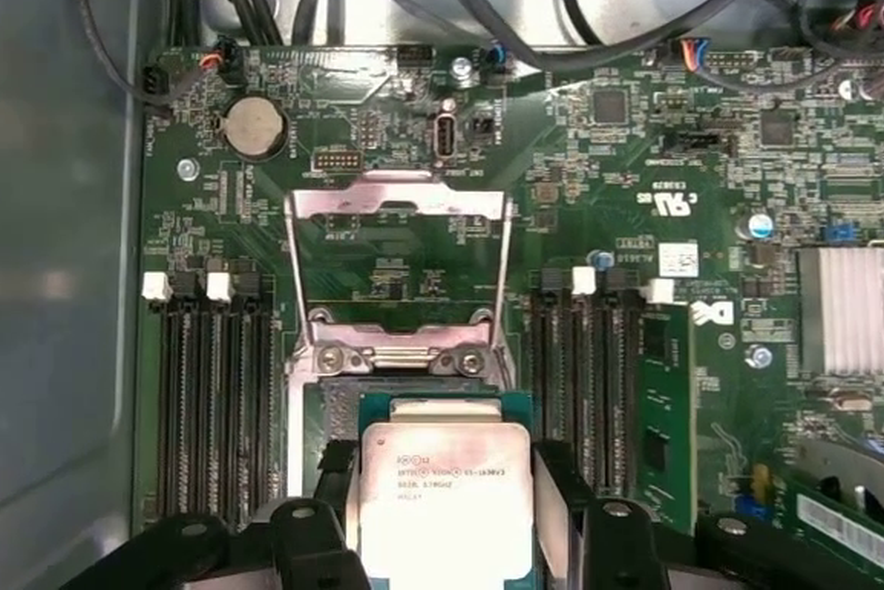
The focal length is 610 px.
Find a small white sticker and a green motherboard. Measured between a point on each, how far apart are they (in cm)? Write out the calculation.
Small white sticker: pixel (676, 259), depth ~ 20.6 cm
Green motherboard: pixel (615, 161), depth ~ 20.9 cm
Difference in the image plane ~ 3.9 cm
Depth difference = 20.9 - 20.6 = 0.3 cm
Total distance = sqrt(difference in the image plane**2 + depth difference**2) = sqrt(3.9**2 + 0.3**2) = 3.9 cm
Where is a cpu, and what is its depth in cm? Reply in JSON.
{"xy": [438, 506], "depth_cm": 15.2}
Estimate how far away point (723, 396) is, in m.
0.203
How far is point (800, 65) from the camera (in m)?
0.211
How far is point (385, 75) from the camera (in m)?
0.212
